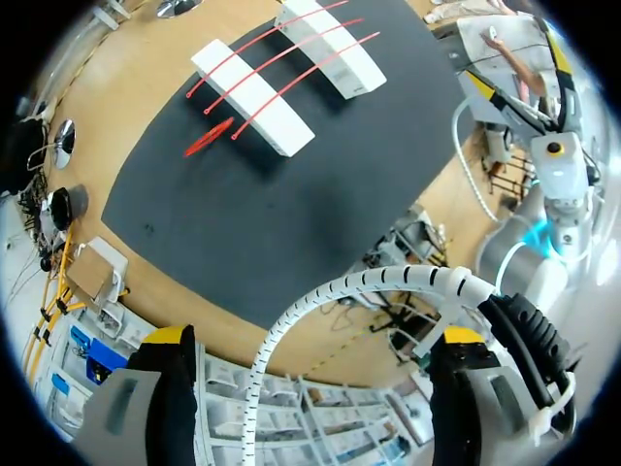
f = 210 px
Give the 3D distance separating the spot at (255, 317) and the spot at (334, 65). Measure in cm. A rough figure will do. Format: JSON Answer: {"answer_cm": 72}
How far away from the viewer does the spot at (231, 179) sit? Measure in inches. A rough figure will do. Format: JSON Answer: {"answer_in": 17}
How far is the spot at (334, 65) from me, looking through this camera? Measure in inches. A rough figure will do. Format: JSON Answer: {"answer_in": 12}
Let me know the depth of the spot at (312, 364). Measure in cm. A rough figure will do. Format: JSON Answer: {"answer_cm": 222}
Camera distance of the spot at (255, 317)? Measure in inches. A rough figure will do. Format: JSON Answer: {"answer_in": 24}
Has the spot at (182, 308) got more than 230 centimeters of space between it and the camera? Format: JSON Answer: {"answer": false}
